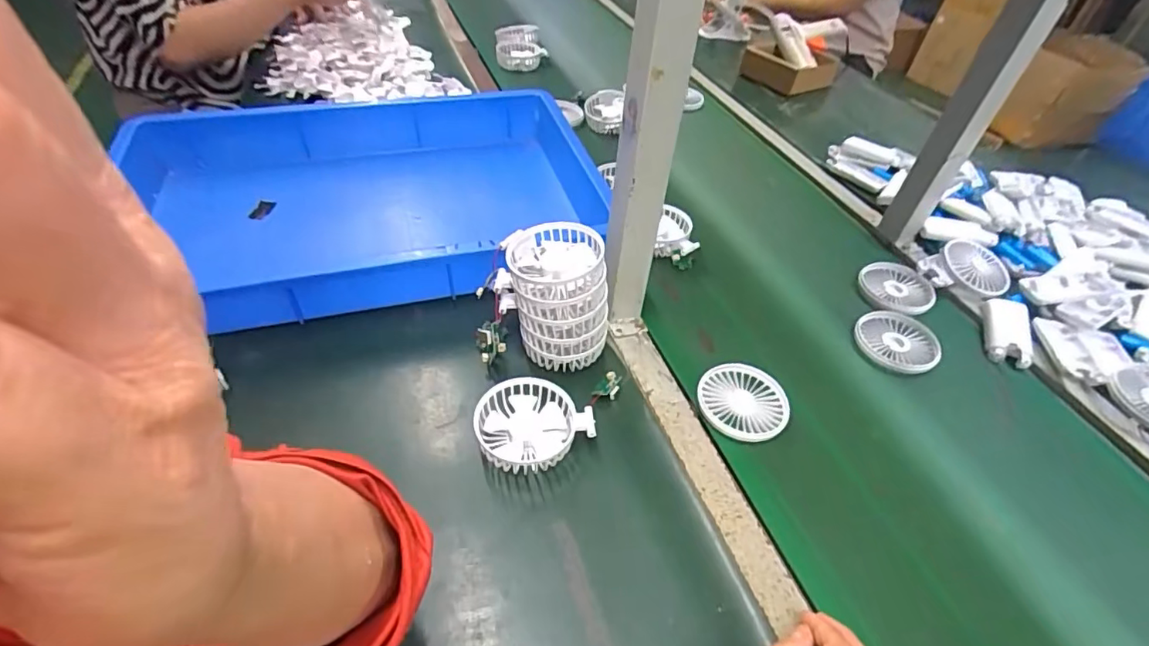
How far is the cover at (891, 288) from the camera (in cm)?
70.5
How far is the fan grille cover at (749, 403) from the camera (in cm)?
55.9
